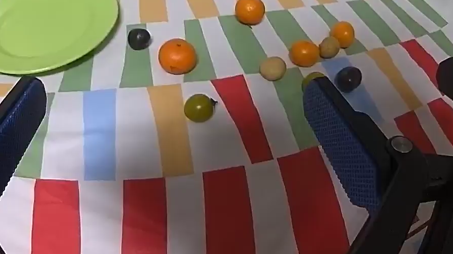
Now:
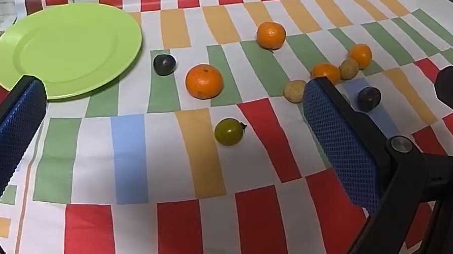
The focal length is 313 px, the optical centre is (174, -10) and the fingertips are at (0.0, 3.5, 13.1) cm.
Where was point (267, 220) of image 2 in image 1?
[235, 201]
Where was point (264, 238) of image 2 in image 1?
[231, 221]
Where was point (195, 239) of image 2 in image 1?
[160, 218]
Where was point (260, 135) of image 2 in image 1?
[232, 112]
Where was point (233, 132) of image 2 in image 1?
[203, 108]
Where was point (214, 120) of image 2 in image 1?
[185, 96]
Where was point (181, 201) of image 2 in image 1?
[147, 178]
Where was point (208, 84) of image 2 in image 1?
[180, 59]
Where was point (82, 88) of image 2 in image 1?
[57, 62]
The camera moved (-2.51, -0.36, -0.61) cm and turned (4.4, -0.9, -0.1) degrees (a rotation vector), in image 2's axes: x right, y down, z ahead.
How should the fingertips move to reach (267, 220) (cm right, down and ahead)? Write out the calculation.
Match in image 1: (235, 201)
Lens distortion: too large to triangulate
Depth by eye ≈ 20.0 cm
Right of the camera ≈ 7.8 cm
Down from the camera ≈ 19.2 cm
From the fingertips = (right, down, depth) - fingertips = (7.8, 19.2, 20.0) - (0.0, 3.5, 13.1) = (7.8, 15.7, 6.9) cm
Would the fingertips close on that exact spot? no
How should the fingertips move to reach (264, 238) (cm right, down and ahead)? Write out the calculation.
Match in image 1: (231, 221)
Lens distortion: too large to triangulate
Depth by eye ≈ 18.5 cm
Right of the camera ≈ 7.2 cm
Down from the camera ≈ 20.0 cm
From the fingertips = (right, down, depth) - fingertips = (7.2, 20.0, 18.5) - (0.0, 3.5, 13.1) = (7.2, 16.5, 5.4) cm
Would the fingertips close on that exact spot? no
